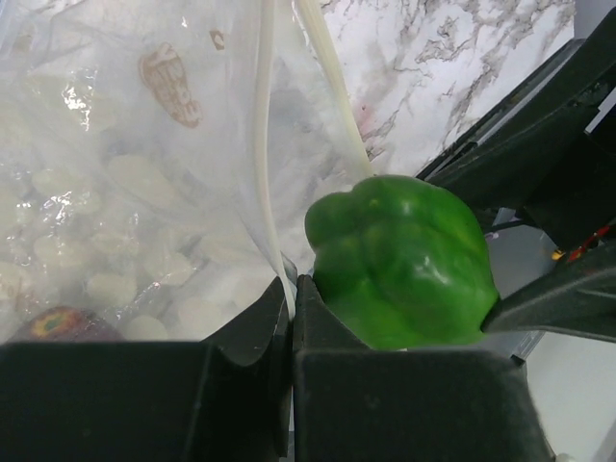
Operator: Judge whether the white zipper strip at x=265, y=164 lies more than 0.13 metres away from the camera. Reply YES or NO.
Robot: YES
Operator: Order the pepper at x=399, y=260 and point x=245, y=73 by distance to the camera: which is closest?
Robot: the pepper at x=399, y=260
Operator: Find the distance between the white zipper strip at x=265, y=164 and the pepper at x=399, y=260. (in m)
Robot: ~0.204 metres
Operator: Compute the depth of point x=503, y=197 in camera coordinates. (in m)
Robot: ~0.203 metres
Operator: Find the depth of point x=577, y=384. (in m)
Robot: ~2.127 metres
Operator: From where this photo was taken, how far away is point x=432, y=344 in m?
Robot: ~0.142 metres
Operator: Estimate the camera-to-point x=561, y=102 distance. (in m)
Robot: ~0.165 metres
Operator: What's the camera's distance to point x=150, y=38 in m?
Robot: ~0.234 metres
